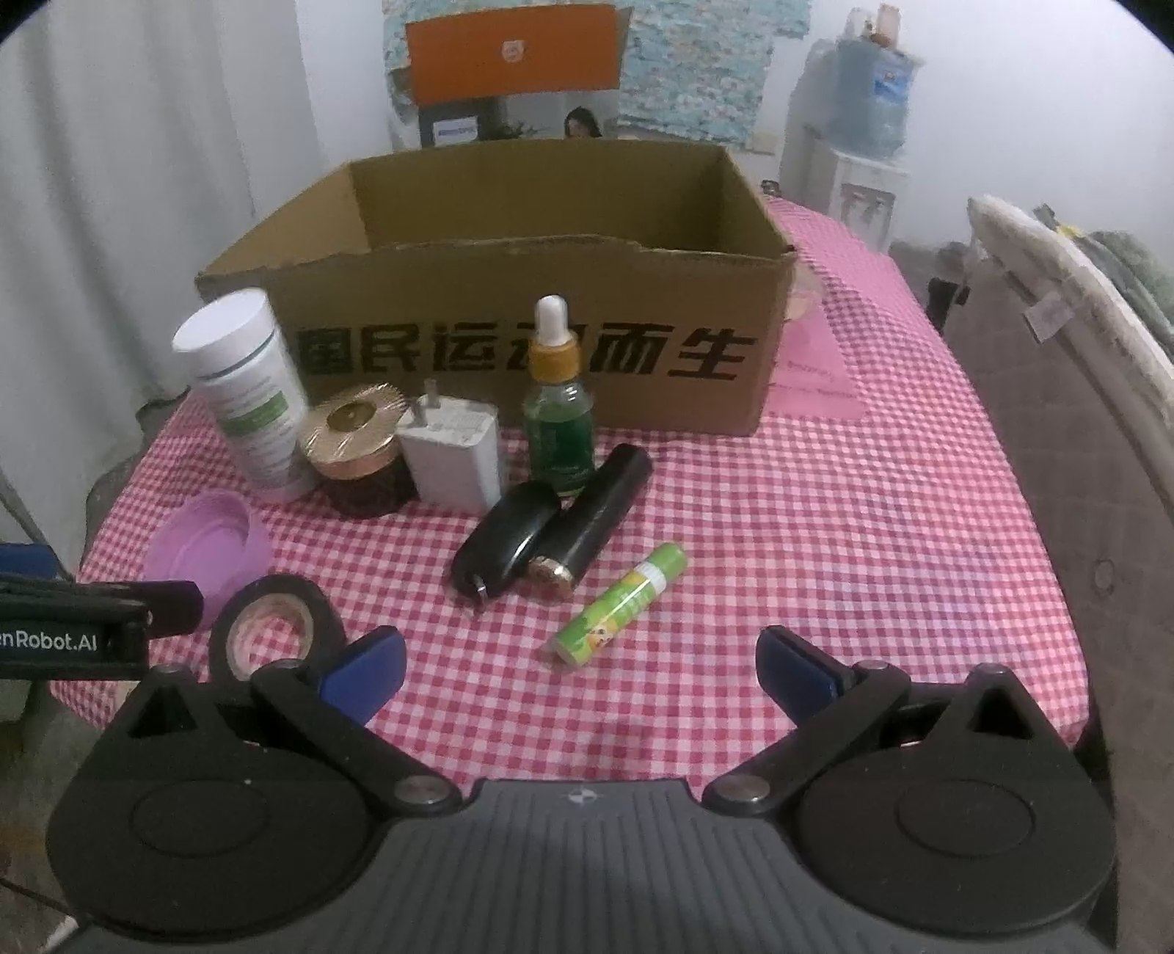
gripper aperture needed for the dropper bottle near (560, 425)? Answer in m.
0.026 meters
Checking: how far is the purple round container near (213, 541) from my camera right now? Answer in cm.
23.8 centimeters
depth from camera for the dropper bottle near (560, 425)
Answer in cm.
22.3 centimeters
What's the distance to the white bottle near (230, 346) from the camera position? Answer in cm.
18.9 centimeters
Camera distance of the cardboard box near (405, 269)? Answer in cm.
21.3 centimeters
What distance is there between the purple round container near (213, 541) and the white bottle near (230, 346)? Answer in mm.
108 millimeters
